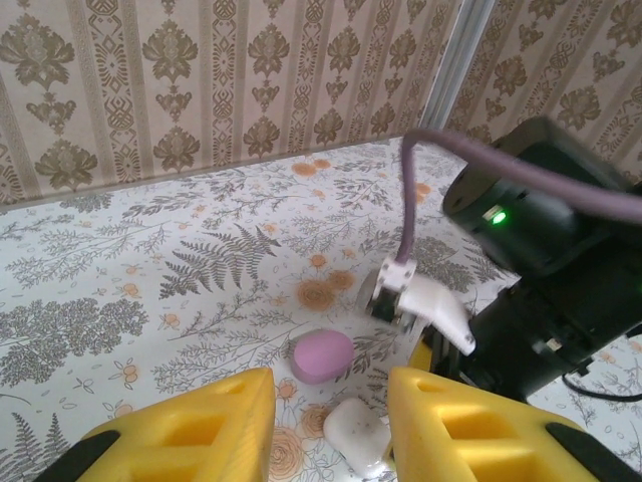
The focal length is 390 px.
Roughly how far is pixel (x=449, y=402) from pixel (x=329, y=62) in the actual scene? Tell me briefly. Close to 65.6 cm.
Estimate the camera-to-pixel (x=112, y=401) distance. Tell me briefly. That's 31.5 cm.
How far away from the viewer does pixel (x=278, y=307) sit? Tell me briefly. Roughly 41.9 cm from the viewpoint.
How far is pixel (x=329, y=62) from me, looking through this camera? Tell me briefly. Close to 64.0 cm.
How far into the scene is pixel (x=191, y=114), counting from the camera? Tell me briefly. Roughly 55.6 cm.
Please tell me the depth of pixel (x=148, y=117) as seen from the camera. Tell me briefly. Around 52.3 cm.
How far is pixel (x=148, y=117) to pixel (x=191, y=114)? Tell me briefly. The distance is about 5.8 cm.
